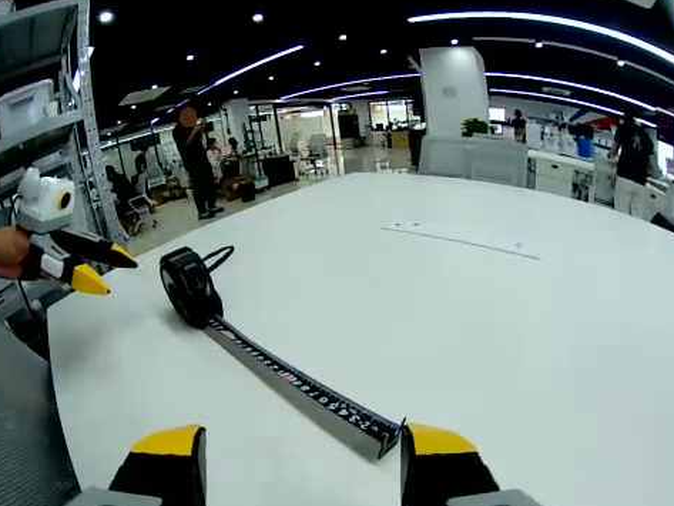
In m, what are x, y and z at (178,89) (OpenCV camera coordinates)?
(-2.821, -3.187, 4.488)

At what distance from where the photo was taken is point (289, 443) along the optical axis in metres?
0.177

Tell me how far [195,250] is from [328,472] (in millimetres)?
529

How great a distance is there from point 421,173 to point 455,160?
0.159m

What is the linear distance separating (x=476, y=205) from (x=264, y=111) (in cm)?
578.1

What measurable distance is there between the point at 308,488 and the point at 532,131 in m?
5.525

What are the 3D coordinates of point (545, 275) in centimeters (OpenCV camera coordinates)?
(29.8, 2.3, 35.5)

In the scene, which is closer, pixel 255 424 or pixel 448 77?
pixel 255 424

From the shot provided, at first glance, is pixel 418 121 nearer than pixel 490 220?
No

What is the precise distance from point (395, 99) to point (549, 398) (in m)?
6.127

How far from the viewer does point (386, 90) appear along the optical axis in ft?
17.501

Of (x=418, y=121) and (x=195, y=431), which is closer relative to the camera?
(x=195, y=431)

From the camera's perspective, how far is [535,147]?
3.956 meters

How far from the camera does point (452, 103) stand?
4529 mm

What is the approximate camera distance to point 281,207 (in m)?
0.807

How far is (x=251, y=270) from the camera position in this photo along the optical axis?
0.452 m

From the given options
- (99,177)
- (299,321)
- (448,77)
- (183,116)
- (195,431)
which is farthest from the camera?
(448,77)

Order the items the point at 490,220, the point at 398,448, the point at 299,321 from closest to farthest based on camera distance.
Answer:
the point at 398,448 → the point at 299,321 → the point at 490,220

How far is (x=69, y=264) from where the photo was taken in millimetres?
244

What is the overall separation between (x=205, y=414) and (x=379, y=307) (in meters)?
0.210

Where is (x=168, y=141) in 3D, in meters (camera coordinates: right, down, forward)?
(-3.170, -2.265, 4.929)

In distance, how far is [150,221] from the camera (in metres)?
3.732

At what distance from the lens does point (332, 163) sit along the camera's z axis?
16.635 ft
